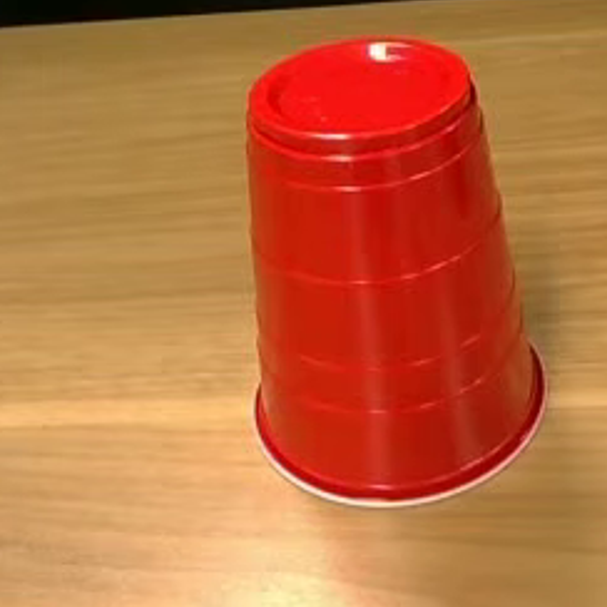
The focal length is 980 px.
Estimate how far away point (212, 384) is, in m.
0.33
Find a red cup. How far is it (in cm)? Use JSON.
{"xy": [404, 379], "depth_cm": 26.8}
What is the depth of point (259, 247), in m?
0.27
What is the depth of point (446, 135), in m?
0.25
